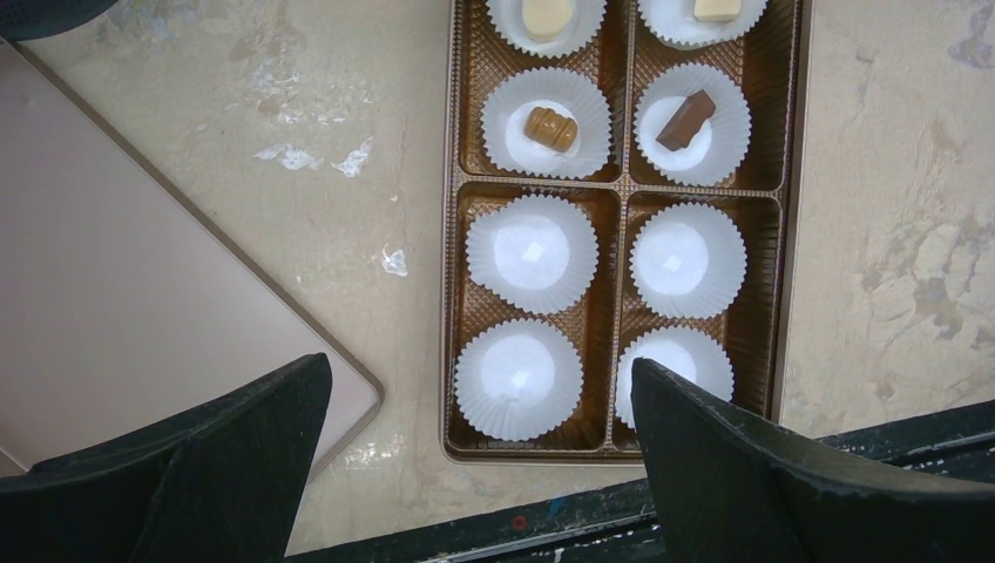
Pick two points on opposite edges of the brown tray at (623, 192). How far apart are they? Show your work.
Real span: about 20.2 cm
Edges: (443, 227), (793, 234)
Span in pixels = sqrt((793 - 443)^2 + (234 - 227)^2) = 350 px
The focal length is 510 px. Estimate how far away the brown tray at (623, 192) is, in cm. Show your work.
Depth = focal length * real span / span in pixels = 510 * 20.2 / 350 = 29.4 cm
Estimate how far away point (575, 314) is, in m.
0.320
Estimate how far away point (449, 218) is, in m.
0.278
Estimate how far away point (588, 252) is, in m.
0.307
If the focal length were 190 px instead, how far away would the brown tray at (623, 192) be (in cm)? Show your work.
Depth = focal length * real span / span in pixels = 190 * 20.2 / 350 = 11.0 cm
